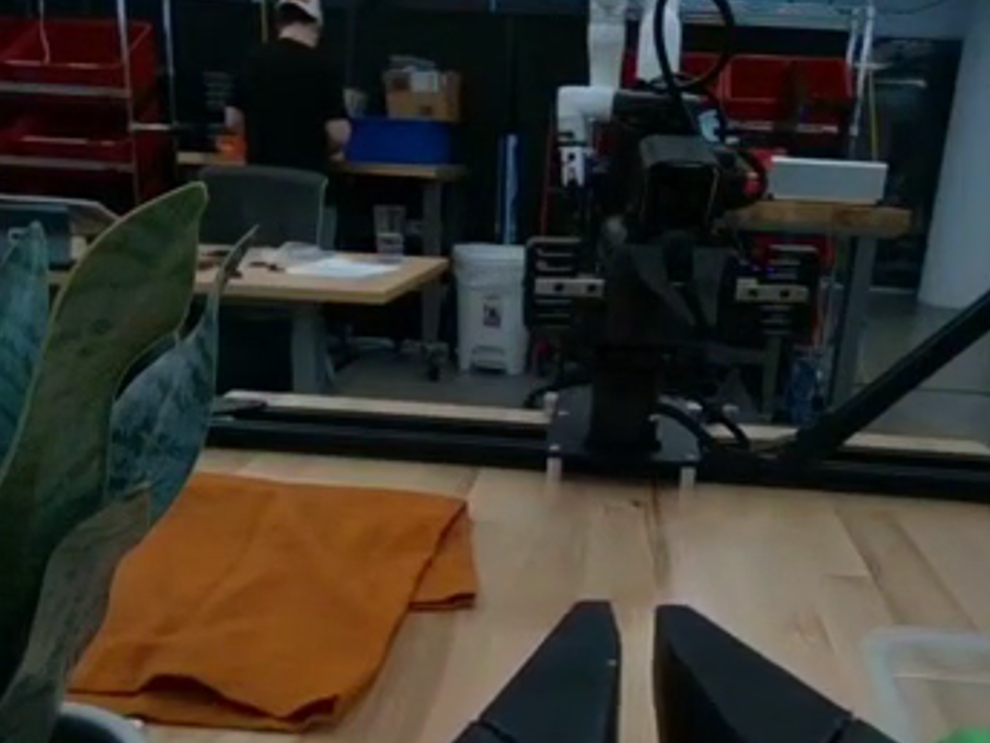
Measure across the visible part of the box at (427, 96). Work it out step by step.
True size ≈ 33.1 cm
Endpoints: (387, 96), (459, 96)
Size in the image = 459 − 387 = 72 px
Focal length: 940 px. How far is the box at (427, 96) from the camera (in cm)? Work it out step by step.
Distance = focal length × true size ÷ size in the image = 940 × 33.1 ÷ 72 = 432.1 cm
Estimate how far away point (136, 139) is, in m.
4.315
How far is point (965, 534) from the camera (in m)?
0.678
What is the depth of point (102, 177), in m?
4.405
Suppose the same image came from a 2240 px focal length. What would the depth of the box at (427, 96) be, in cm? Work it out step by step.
Distance = focal length × true size ÷ size in the image = 2240 × 33.1 ÷ 72 = 1029.8 cm
